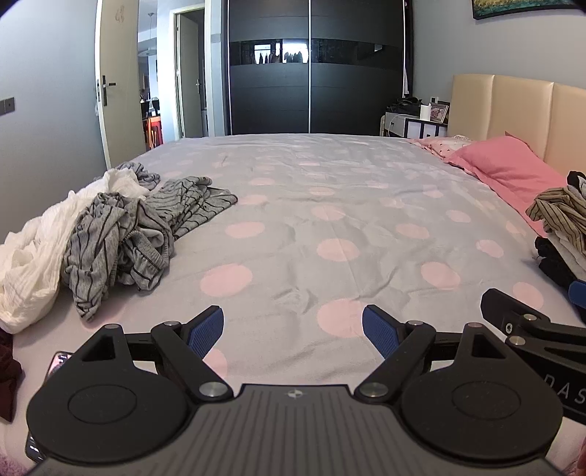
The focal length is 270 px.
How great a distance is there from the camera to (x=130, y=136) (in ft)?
6.60

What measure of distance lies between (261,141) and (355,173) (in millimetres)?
675

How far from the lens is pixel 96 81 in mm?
1361

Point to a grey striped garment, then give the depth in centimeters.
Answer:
(121, 238), 32.0 centimeters

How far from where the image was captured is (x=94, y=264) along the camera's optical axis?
28.0cm

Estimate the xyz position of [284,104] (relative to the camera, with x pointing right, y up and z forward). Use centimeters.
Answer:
(-9.6, 128.8, 228.5)

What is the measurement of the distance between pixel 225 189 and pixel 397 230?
409 millimetres

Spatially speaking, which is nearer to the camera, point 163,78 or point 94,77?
point 94,77

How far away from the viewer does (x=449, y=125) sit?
1.56 meters

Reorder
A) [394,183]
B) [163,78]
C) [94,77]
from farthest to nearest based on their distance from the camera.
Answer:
[163,78] → [94,77] → [394,183]

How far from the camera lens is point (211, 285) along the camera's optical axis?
1.198 ft

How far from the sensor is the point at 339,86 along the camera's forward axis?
218.8cm

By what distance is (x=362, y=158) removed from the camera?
1023 mm

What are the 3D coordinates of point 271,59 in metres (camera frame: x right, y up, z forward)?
(-0.211, 1.674, 2.070)

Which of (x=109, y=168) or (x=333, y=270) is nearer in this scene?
(x=333, y=270)

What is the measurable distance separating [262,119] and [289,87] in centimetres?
40.5

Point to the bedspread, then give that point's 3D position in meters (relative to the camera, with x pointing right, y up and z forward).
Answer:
(330, 205), at (0.080, 0.086, 0.609)

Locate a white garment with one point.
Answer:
[33,253]

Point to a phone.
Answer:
(59, 363)

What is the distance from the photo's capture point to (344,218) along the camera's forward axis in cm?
55.4

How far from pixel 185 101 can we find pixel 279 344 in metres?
3.97
